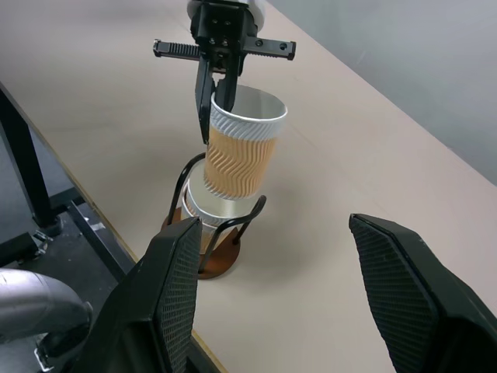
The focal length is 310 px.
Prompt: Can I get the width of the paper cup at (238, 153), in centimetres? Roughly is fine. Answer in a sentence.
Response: The paper cup at (238, 153) is roughly 6 cm across.

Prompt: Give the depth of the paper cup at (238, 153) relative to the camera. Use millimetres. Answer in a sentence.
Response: The range from the camera to the paper cup at (238, 153) is 251 mm.

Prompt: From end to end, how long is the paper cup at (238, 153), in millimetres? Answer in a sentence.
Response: Taking its longest dimension, the paper cup at (238, 153) measures about 101 mm.

